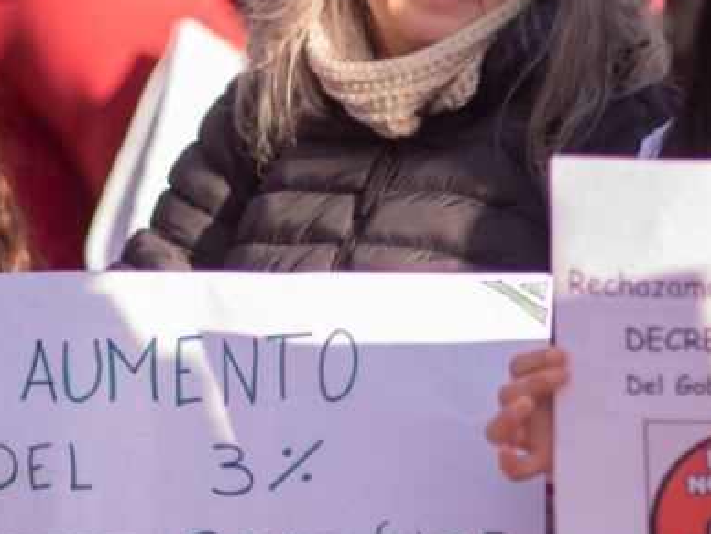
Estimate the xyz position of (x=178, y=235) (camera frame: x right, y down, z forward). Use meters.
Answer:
(-0.24, -0.04, 7.03)

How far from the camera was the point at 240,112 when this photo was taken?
7020 mm

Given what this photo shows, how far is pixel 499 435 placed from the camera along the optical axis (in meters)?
5.24

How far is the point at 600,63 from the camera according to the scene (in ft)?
21.8

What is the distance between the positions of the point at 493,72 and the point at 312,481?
37.8 inches

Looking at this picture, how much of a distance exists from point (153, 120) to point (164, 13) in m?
1.01

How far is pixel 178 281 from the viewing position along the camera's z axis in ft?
19.4

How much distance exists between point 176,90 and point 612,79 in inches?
68.4

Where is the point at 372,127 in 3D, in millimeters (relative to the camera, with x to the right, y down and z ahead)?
(23, -181, 6677)

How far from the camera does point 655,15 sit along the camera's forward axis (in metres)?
7.08

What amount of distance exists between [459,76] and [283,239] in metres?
0.34

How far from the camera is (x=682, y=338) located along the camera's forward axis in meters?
4.91

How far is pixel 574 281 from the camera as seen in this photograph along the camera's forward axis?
4.94 m

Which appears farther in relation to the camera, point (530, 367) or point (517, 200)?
point (517, 200)

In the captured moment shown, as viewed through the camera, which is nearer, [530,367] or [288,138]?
[530,367]

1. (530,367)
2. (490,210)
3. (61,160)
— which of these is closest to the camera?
(530,367)

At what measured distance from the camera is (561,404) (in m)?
4.95

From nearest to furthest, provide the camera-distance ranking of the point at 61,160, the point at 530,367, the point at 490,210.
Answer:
1. the point at 530,367
2. the point at 490,210
3. the point at 61,160

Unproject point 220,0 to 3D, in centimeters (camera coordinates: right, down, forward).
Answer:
(-25, -49, 946)

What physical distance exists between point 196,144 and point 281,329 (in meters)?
1.35

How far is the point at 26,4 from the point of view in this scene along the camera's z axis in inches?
366

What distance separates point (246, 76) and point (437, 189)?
1.98 feet

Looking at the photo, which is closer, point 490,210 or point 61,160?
point 490,210
